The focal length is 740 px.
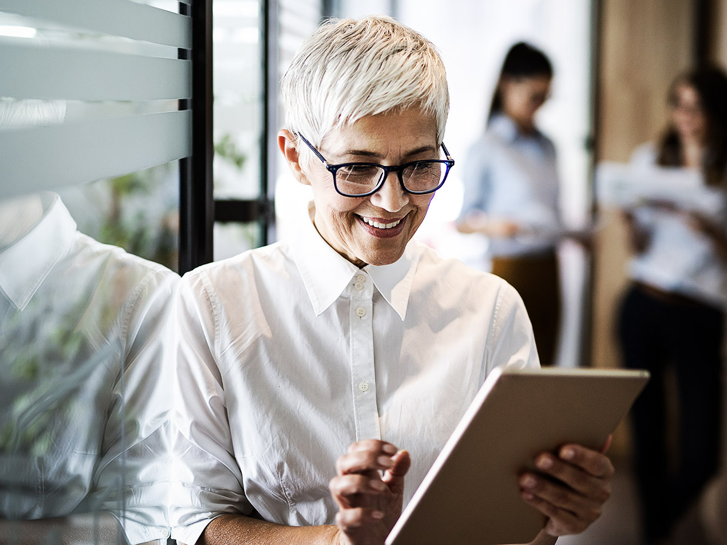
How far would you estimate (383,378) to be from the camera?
45.4 inches

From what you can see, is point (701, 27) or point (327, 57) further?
point (701, 27)

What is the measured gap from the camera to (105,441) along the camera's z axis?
3.25 feet

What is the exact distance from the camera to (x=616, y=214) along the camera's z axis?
142 inches

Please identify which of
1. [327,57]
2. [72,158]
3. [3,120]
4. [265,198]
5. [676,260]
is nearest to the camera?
[3,120]

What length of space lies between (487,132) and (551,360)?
1.10 metres

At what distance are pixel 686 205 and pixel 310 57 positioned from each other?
234cm

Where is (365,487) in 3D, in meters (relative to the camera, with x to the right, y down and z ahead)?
(0.00, 0.26, 0.90)

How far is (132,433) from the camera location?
106cm

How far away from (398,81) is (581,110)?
2972mm

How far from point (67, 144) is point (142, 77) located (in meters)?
0.26

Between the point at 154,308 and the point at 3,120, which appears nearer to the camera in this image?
the point at 3,120

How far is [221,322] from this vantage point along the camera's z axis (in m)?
1.11

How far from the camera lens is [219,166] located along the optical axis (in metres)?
1.56

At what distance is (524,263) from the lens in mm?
3239

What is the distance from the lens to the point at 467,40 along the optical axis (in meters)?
3.82

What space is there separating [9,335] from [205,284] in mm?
376

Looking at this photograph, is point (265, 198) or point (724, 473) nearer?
point (265, 198)

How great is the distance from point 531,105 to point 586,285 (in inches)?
43.0

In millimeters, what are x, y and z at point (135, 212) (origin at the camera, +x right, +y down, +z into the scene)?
(-326, -86, 1076)

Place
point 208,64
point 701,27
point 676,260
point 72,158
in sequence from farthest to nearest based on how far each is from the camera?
point 701,27 → point 676,260 → point 208,64 → point 72,158

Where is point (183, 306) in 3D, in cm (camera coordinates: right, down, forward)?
(-27, 5, 112)

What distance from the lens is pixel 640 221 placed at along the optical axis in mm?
3080
